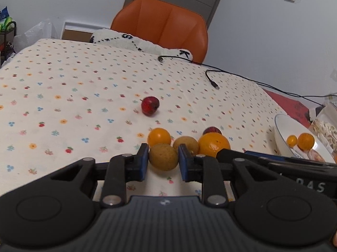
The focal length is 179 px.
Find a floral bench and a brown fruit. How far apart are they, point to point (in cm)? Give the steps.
Floral bench: at (45, 99), depth ~ 18.9 cm
Brown fruit: at (163, 157), depth ~ 13.9 cm
Difference across the image ~ 15.6 cm
Depth difference = 18.9 - 13.9 = 5.0 cm
Total distance = sqrt(difference across the image**2 + depth difference**2) = sqrt(15.6**2 + 5.0**2) = 16.4 cm
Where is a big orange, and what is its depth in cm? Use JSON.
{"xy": [213, 144], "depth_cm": 18.4}
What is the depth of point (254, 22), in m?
1.16
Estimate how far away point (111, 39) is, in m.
0.71
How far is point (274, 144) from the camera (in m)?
0.29
